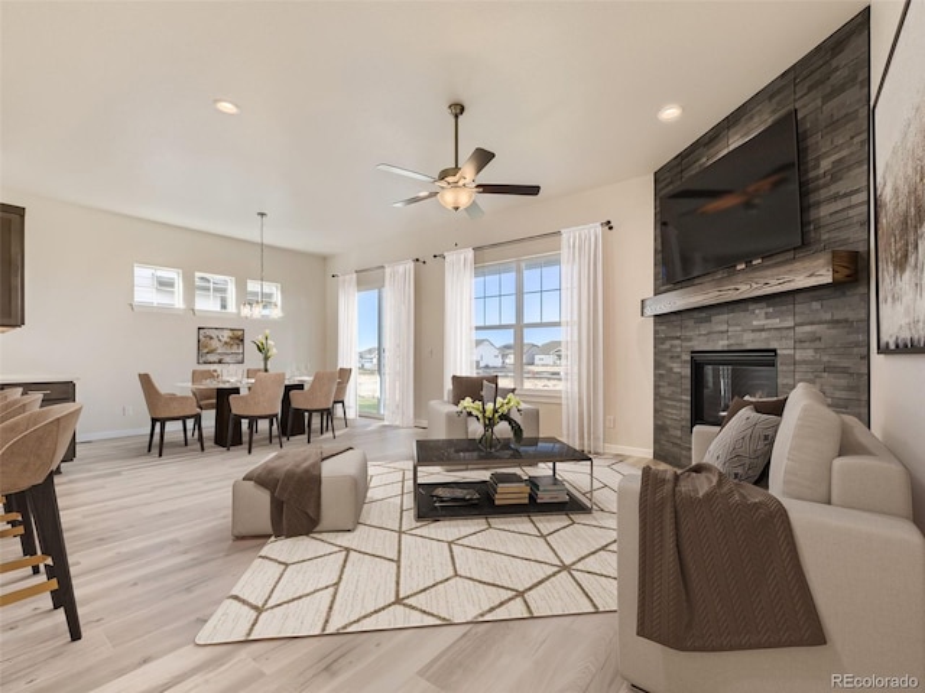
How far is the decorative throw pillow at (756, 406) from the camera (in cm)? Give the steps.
Endpoints: (725, 412), (786, 402)
Real span ≈ 31.7 cm
Span in the image = √((786 − 725)² + (412 − 402)²) = 62 px
Focal length ≈ 430 px
Distance from the camera = focal length × real span ÷ span in the image = 430 × 31.7 ÷ 62 = 219.9 cm
